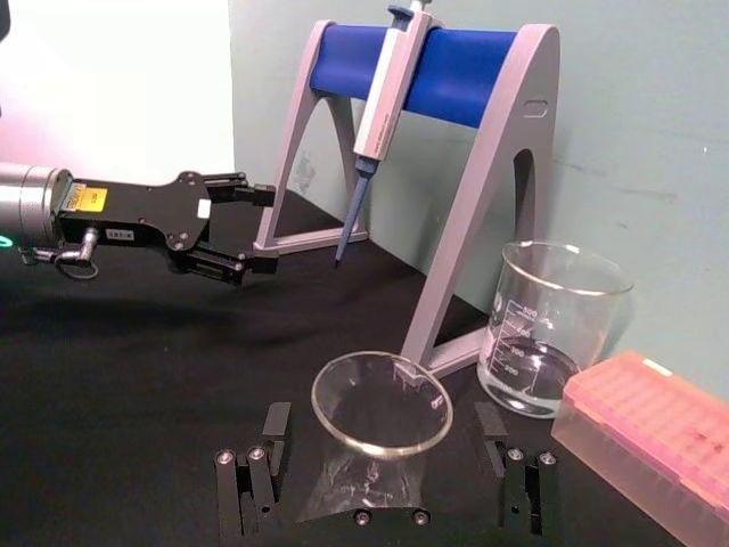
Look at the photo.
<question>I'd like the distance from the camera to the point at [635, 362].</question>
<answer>about 34.1 centimetres</answer>
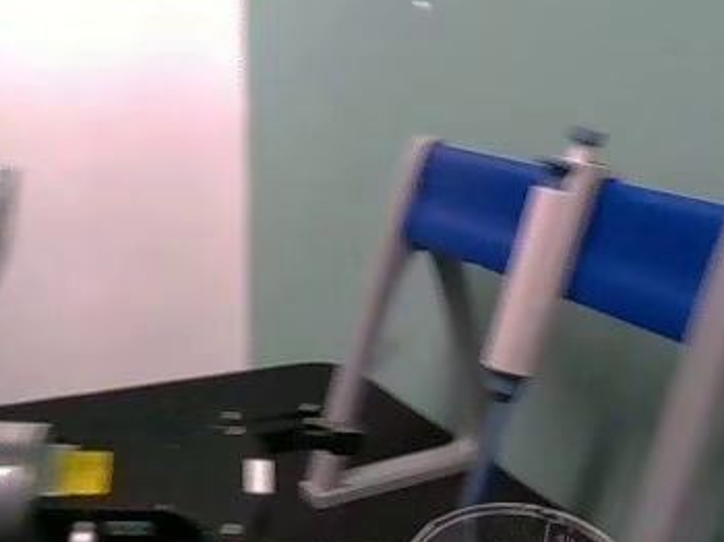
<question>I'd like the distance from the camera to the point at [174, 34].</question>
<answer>about 105.1 centimetres</answer>
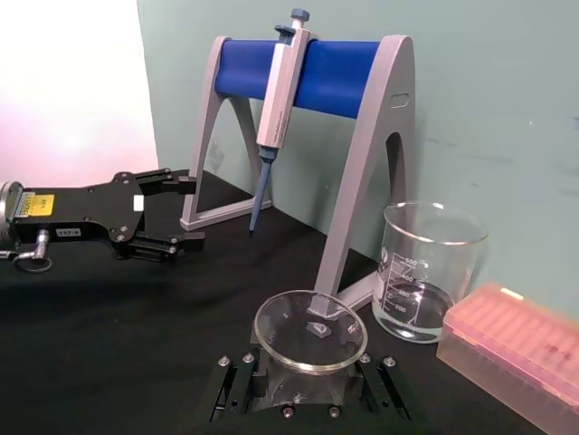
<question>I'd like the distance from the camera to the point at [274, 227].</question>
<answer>about 57.5 centimetres</answer>
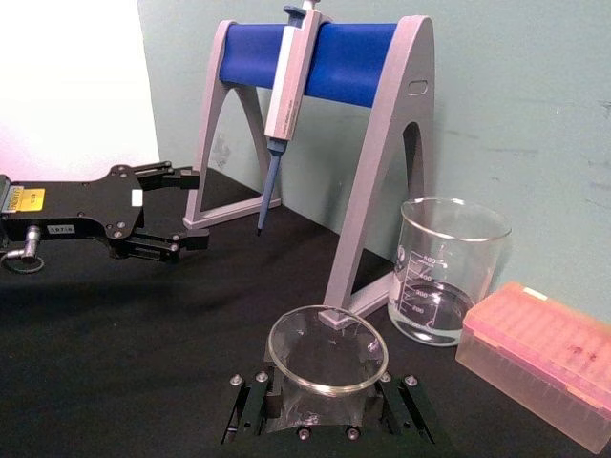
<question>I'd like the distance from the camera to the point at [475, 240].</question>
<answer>about 29.7 centimetres</answer>
